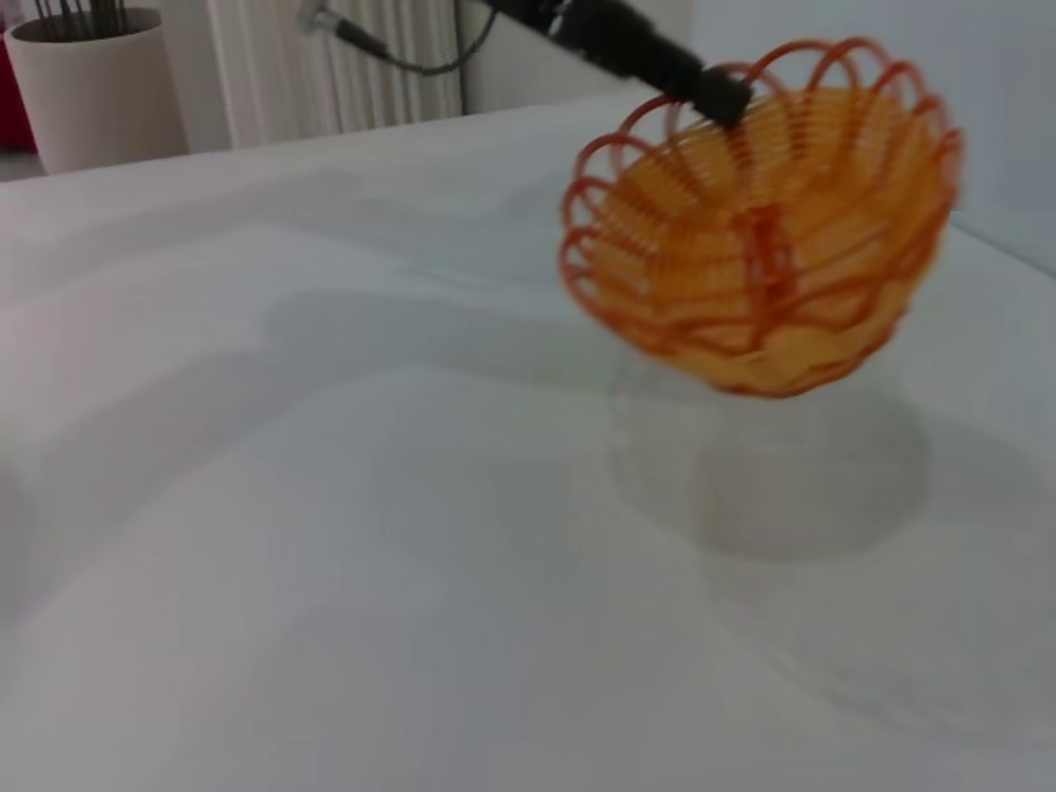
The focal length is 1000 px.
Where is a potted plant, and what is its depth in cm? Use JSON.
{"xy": [89, 61], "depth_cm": 170.8}
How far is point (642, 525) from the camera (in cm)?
36.4
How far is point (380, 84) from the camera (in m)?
1.780
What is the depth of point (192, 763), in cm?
28.3
